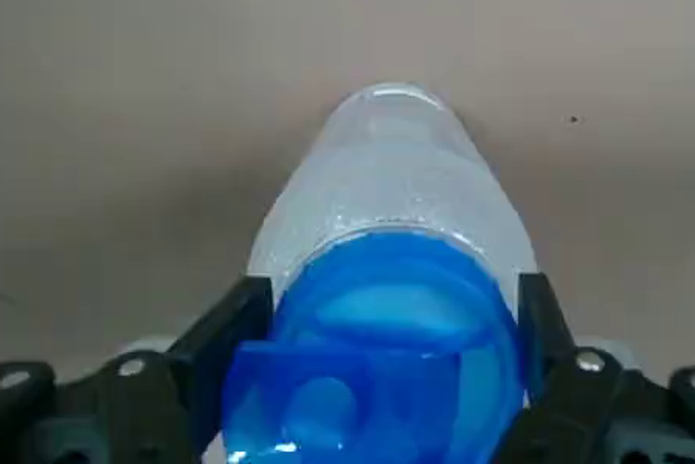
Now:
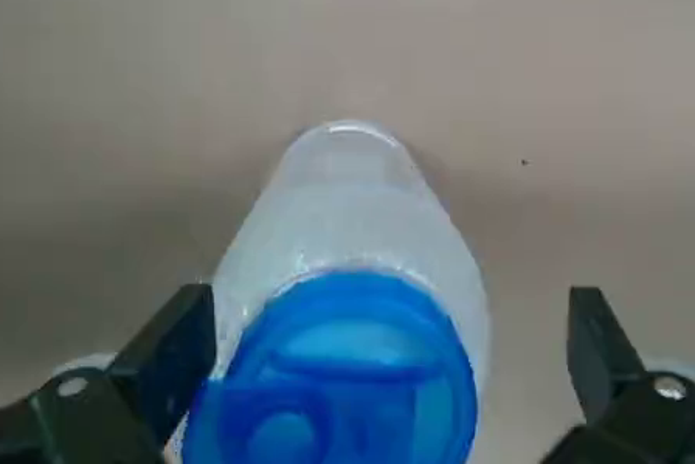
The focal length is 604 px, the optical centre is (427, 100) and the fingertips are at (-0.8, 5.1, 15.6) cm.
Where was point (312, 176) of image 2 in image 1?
[353, 136]
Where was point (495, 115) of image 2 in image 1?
[538, 74]
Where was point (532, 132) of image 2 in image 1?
[577, 90]
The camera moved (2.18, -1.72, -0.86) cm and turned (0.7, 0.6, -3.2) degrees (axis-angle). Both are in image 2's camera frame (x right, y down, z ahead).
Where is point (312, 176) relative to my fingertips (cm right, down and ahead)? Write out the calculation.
Match in image 1: (353, 136)
Lens distortion: small
Without the rotation = (353, 136) rotated by (-0.7, -0.6, 3.2) degrees = (344, 139)
Parallax in y = 139 - 176 = -37 px
Pixels from centre = 139 - 100 = 39 px
Depth = (focal length * move down - pixels from centre * move ahead) / parallax = (604 * (-1.72) - 39 * (-0.86)) / (-37) = (-1038.88 - (-33.54)) / (-37) = -1005.34 / (-37) = 27.2 cm
Right of the camera = (x - centre x) * depth / focal length = (312 - 427) * 27.2 / 604 = -5.2 cm
Down from the camera = (y - centre y) * depth / focal length = (176 - 100) * 27.2 / 604 = 3.4 cm
Offset = (right, down, depth) - fingertips = (-5.2, 3.4, 27.2) - (-0.8, 5.1, 15.6) = (-4.4, -1.7, 11.6) cm
Between the fingers? no
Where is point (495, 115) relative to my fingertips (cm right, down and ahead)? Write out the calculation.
Match in image 1: (538, 74)
Lens distortion: small
Without the rotation = (538, 74) rotated by (-0.7, -0.6, 3.2) degrees = (533, 87)
Parallax in x = 533 - 495 = 38 px
Pixels from centre = 533 - 427 = 106 px
Depth = (focal length * move right - pixels from centre * move ahead) / parallax = (604 * 2.18 - 106 * (-0.86)) / 38 = (1316.72 - (-91.16)) / 38 = 1407.88 / 38 = 37.0 cm
Right of the camera = (x - centre x) * depth / focal length = (495 - 427) * 37.0 / 604 = 4.2 cm
Down from the camera = (y - centre y) * depth / focal length = (115 - 100) * 37.0 / 604 = 0.9 cm
Offset = (right, down, depth) - fingertips = (4.2, 0.9, 37.0) - (-0.8, 5.1, 15.6) = (5.0, -4.2, 21.4) cm
Between the fingers? no
